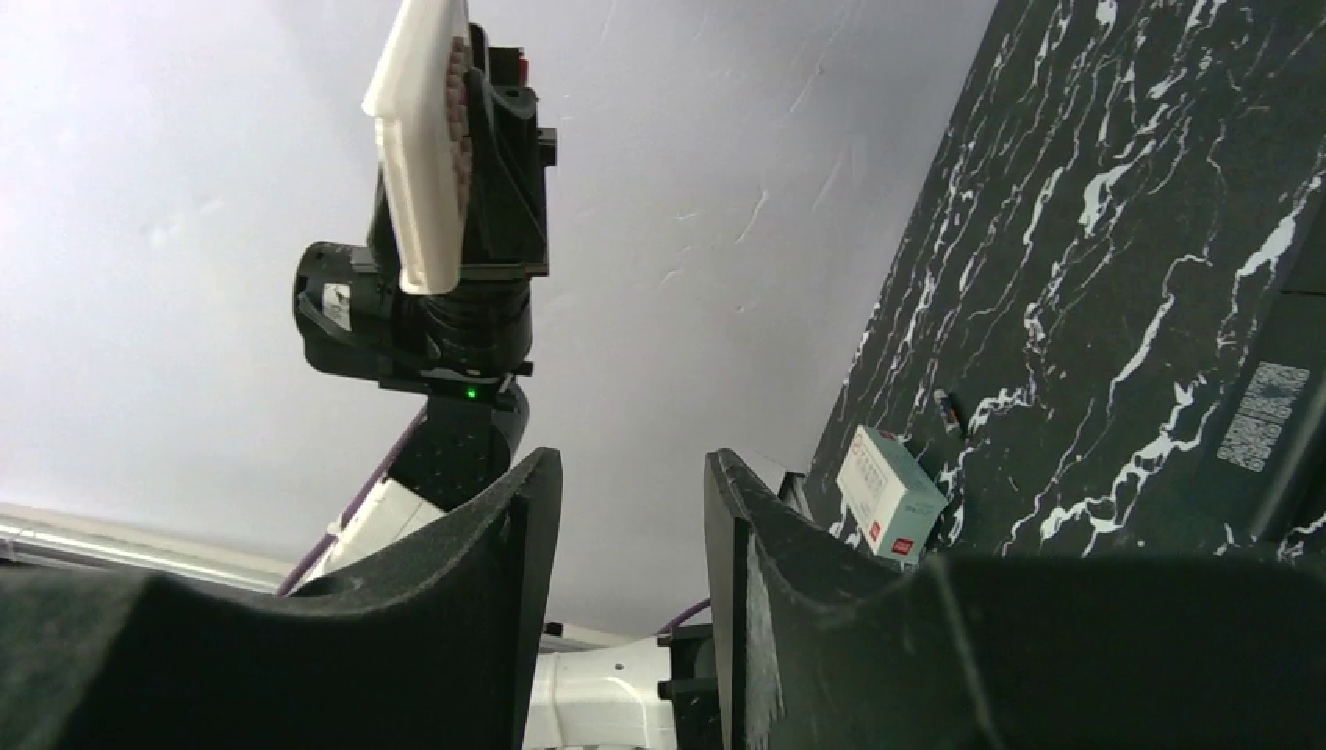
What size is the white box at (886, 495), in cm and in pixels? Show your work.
Real size ≈ 7.6 cm
Edges: (865, 538), (909, 452)
Size in the image = √((909 - 865)² + (538 - 452)²) = 97 px
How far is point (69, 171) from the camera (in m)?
0.65
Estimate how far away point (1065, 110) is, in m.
0.45
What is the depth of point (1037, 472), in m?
0.39
